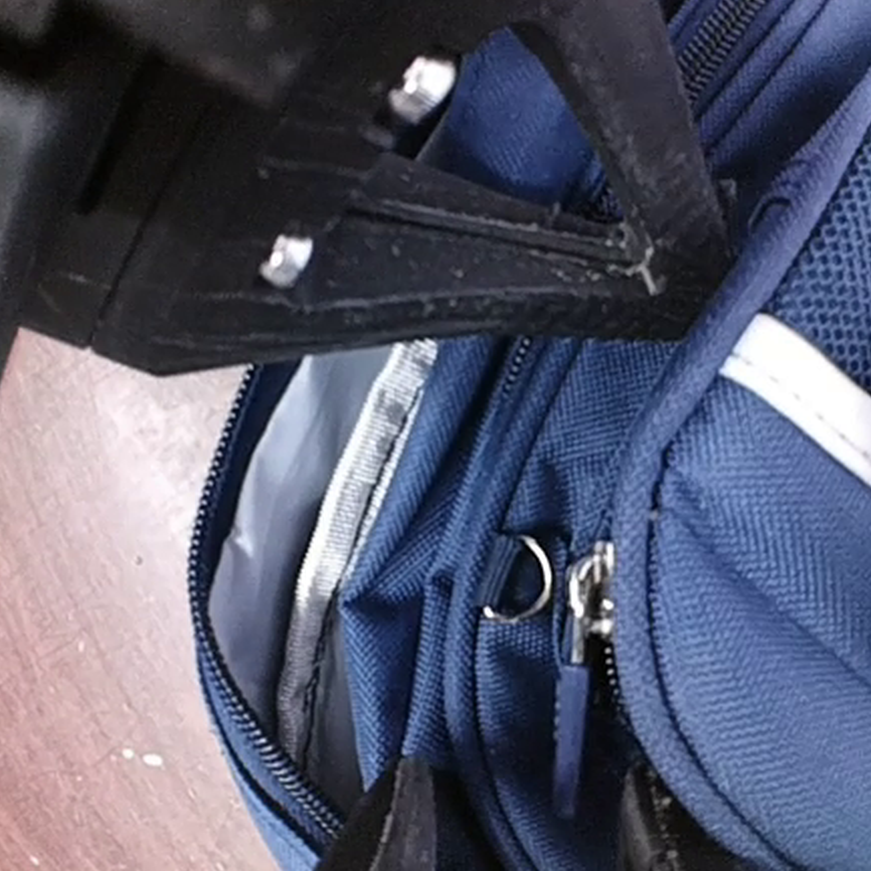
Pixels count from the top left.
Judging by the photo, is the bag near (640, 600) more to the left or more to the right than the zipper near (274, 757)?
Answer: Right.
In this photo, which way must the zipper near (274, 757) travel vertically to reach the bag near (640, 600): up or down?
Answer: Up.
